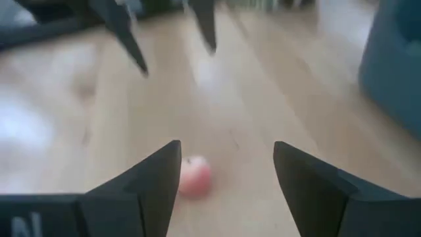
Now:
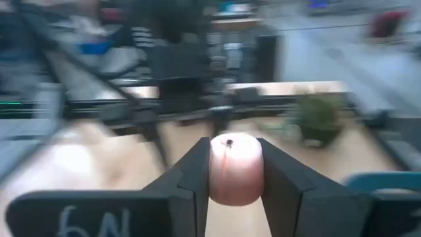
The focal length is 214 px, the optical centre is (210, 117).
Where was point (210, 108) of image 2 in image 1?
out of view
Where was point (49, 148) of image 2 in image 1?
out of view
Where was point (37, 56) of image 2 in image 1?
out of view
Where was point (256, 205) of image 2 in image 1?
[273, 65]
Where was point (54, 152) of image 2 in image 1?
out of view
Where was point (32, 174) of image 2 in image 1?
out of view
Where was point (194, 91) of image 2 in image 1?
out of view
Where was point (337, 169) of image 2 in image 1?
[337, 18]
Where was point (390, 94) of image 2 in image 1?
out of view
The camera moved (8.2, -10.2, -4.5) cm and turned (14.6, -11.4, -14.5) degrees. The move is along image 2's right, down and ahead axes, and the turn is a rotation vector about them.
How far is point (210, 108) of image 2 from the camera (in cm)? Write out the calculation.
Match in image 1: out of view, so can't triangulate
Estimated depth ≈ 23.7 cm
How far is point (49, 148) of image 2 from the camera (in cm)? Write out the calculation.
Match in image 1: out of view, so can't triangulate
Estimated depth ≈ 49.0 cm
